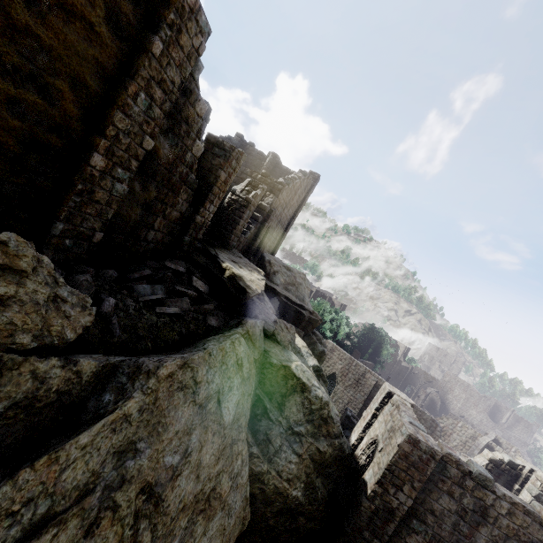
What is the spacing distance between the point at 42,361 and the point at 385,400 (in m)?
15.4

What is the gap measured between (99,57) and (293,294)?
19.3 m

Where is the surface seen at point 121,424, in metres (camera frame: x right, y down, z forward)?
(-2.43, 2.47, 4.58)

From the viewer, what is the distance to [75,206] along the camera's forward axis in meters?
6.07

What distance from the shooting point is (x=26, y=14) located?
4057 mm

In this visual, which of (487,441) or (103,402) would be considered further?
(487,441)

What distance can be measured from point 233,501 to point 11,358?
667 centimetres

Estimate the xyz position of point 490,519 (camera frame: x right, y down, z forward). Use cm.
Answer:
(766, 868, 1005)

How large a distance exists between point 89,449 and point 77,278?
3.69m

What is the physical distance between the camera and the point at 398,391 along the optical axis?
15.8 metres

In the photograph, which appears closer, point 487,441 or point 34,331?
point 34,331

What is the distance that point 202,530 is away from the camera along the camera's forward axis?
20.8 ft

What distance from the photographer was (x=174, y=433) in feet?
18.1

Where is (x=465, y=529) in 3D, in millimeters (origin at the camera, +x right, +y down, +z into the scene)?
(6892, 9151, 10191)

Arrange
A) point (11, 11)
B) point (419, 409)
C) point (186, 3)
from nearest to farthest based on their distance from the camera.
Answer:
point (11, 11) < point (186, 3) < point (419, 409)

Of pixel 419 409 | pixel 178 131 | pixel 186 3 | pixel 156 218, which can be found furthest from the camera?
pixel 419 409

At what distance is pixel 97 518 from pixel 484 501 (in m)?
12.6

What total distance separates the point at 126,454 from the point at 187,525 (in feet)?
8.81

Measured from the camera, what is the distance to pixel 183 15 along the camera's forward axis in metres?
5.95

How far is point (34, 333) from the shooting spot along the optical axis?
3976 mm

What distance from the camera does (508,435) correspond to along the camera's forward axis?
222 ft

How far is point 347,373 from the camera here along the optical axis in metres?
34.4

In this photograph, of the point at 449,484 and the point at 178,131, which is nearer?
the point at 178,131
